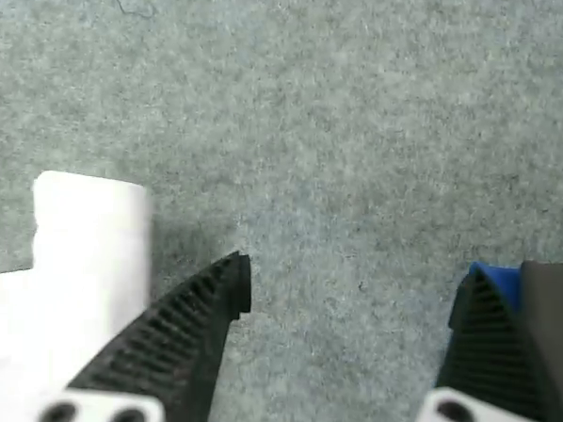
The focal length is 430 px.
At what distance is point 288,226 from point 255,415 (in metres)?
0.080

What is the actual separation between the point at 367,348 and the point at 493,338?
0.289ft

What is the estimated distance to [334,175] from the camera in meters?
0.180

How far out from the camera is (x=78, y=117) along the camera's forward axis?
0.602 ft

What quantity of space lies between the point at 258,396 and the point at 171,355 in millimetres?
103

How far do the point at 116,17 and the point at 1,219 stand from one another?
0.330 ft

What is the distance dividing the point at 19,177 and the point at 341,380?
0.531ft

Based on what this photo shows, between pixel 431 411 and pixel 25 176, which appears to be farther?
pixel 25 176

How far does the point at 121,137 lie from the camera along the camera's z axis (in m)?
0.183

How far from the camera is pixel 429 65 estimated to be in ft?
0.590

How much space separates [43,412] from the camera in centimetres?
7.2

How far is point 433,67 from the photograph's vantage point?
0.180 m

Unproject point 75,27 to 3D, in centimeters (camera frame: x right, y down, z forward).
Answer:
(-8.9, -7.9, 18.4)

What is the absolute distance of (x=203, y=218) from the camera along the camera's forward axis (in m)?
0.181

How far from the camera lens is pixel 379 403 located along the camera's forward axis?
178 mm

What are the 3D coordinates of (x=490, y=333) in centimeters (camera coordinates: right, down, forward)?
(4.7, 2.8, 9.8)

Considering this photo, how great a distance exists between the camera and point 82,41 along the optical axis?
18.4cm

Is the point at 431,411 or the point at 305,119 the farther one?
the point at 305,119

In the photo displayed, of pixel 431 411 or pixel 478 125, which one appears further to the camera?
pixel 478 125

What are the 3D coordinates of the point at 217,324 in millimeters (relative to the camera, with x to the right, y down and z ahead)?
(-16, 28, 106)

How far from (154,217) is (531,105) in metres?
0.164
